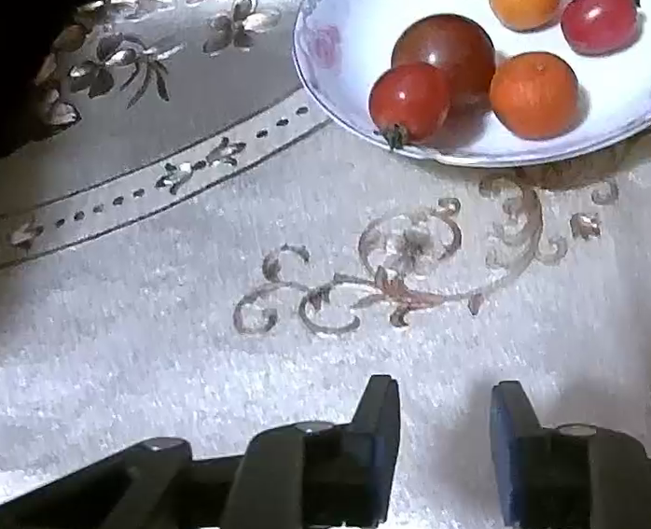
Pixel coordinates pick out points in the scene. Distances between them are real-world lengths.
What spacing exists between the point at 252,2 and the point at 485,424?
0.849 feet

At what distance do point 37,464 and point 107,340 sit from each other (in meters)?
0.06

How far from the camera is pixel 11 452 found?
244 mm

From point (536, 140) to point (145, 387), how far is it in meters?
0.17

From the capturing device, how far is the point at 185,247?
0.28m

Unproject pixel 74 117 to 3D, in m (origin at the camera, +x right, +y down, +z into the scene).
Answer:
(-0.136, -0.076, 0.348)

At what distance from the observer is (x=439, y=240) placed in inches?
9.98

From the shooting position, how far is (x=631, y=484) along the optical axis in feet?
0.27

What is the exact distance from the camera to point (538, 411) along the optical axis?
0.686 feet

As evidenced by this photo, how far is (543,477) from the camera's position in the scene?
0.10 m

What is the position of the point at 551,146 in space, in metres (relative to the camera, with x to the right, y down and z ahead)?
(0.083, -0.044, 0.245)

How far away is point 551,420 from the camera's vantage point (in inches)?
8.13

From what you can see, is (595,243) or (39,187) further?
(39,187)

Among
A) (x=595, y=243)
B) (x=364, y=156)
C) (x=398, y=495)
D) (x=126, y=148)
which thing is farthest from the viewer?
(x=126, y=148)

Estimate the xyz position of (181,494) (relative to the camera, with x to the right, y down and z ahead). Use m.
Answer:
(-0.021, 0.032, 0.093)

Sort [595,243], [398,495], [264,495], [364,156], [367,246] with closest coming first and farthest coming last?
[264,495], [398,495], [595,243], [367,246], [364,156]

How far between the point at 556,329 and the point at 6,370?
0.711 ft

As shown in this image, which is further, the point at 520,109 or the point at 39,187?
the point at 39,187

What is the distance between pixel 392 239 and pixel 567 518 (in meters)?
0.17

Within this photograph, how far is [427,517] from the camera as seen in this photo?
0.655ft

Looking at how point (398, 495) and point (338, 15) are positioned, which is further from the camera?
point (338, 15)

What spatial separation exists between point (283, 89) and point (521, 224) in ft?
0.44

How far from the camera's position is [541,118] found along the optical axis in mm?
243
